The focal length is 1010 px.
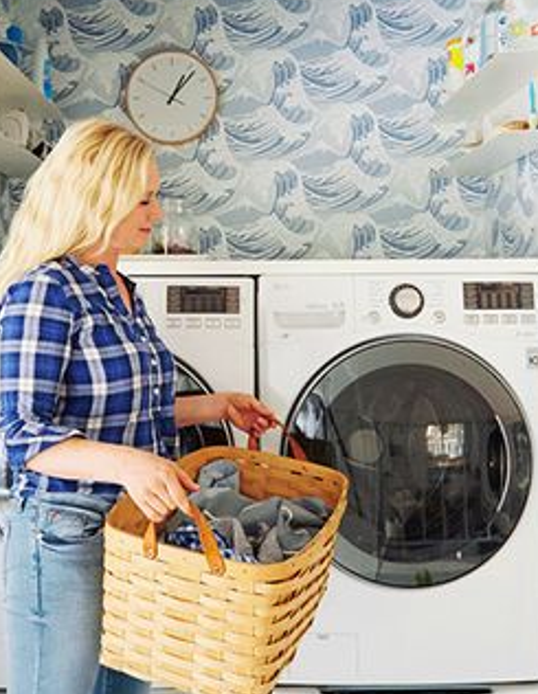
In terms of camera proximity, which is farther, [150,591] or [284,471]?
[284,471]

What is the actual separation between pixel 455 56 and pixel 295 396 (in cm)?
146

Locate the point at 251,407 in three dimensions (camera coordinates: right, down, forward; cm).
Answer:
(-3, 12, 193)

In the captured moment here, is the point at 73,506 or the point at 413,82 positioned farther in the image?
the point at 413,82

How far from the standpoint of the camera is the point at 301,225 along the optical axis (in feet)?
11.1

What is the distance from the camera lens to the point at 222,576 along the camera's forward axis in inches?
53.3

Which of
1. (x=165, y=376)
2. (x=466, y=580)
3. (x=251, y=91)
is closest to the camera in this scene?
(x=165, y=376)

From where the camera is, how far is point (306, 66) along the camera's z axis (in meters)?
3.39

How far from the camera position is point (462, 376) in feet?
7.57

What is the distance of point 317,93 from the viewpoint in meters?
3.39

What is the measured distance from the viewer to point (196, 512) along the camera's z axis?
1.36 metres

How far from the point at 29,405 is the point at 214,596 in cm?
39

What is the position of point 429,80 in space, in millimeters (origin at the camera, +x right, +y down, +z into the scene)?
(526, -877, 3389)

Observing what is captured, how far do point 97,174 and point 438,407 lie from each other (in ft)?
3.48

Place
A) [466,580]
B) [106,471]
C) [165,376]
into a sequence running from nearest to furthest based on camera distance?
[106,471]
[165,376]
[466,580]

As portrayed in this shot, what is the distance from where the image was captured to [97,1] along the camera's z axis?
3.35 meters

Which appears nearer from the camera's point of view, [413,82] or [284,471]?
[284,471]

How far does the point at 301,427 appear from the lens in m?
2.29

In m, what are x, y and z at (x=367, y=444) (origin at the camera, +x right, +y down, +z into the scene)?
(0.22, 0.22, 2.30)

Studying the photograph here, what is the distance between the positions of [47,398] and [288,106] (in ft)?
7.03

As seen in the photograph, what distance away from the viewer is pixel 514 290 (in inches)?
92.2

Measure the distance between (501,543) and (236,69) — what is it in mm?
1857

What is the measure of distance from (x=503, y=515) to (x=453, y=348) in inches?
15.6
